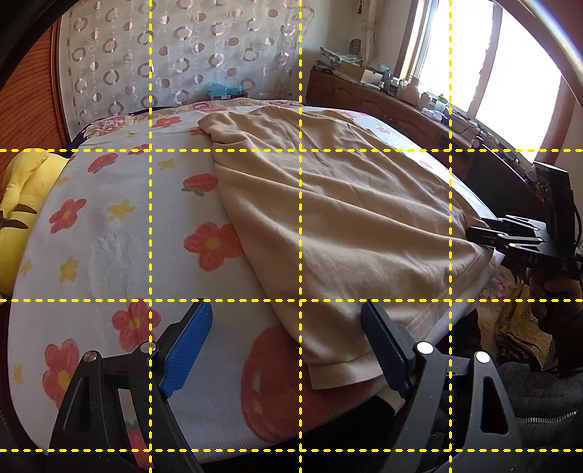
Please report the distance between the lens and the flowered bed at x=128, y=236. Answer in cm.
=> 14.4 cm.
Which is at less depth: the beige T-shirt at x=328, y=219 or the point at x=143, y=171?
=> The beige T-shirt at x=328, y=219.
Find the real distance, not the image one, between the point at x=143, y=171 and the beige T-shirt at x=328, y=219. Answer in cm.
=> 19.6 cm.
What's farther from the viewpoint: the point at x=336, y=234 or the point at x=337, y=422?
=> The point at x=336, y=234.
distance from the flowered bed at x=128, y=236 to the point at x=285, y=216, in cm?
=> 12.4 cm.
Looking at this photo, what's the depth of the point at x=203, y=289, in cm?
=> 12.9 cm.
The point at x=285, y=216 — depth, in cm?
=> 16.5 cm.
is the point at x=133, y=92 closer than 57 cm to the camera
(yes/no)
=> No.
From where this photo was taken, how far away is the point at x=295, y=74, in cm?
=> 169.9 cm.
